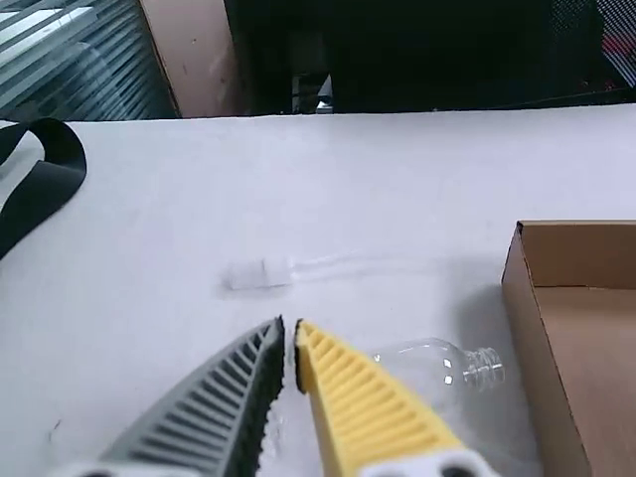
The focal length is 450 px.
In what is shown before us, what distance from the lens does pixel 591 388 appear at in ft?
0.726

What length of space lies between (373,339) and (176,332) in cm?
10.9

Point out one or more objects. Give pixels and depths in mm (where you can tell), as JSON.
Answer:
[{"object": "box", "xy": [572, 297], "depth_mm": 258}, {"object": "black strap", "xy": [45, 179]}, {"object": "bottle", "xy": [448, 366], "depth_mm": 234}]

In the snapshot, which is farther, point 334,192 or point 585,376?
point 334,192

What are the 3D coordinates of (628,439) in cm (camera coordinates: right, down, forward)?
(14.6, 9.4, 20.5)

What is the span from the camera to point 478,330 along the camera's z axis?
24.6 cm

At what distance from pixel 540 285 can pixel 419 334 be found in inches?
3.16

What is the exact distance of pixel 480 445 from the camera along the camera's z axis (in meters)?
0.208

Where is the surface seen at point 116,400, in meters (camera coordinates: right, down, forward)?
(-0.097, 0.083, 0.226)

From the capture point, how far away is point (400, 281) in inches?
10.59

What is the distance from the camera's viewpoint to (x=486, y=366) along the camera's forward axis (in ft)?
0.762

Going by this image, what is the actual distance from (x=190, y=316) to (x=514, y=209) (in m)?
0.223

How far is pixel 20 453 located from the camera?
8.33 inches

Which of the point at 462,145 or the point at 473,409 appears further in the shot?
the point at 462,145

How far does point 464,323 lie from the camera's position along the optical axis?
249mm

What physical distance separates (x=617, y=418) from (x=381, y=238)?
0.503 ft

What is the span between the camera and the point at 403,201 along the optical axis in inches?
12.36
